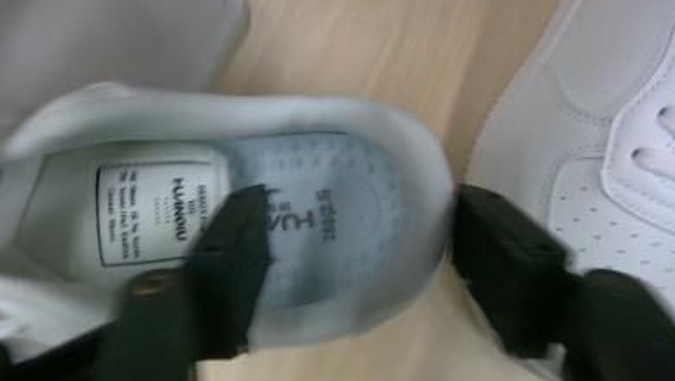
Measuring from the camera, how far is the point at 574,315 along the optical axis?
65 mm

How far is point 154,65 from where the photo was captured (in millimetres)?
198

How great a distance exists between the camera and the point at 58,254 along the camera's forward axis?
0.11 metres

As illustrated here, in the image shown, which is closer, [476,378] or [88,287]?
[88,287]

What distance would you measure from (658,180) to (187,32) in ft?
0.72

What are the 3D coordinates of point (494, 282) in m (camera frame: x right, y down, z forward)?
(0.033, 0.020, 0.082)

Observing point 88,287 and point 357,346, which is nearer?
point 88,287

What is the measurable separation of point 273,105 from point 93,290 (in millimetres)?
76

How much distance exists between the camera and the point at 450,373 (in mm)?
201

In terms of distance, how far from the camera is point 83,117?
99 millimetres

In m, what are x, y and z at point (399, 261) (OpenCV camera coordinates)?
(0.018, 0.020, 0.108)

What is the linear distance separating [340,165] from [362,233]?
24 mm

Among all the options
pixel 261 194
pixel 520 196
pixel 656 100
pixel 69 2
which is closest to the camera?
pixel 261 194

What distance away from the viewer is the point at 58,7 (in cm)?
19.8

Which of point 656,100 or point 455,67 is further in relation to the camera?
point 455,67

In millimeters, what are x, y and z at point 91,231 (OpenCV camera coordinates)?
(-76, 13, 114)

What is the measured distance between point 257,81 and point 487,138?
126mm

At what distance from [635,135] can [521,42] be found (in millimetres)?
98

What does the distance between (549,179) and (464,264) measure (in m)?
0.08

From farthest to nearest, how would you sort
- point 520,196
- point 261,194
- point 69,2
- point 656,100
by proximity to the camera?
1. point 69,2
2. point 520,196
3. point 656,100
4. point 261,194

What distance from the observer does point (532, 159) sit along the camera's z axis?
161 mm

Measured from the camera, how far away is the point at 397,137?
0.11m

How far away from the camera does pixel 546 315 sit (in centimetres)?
7.2
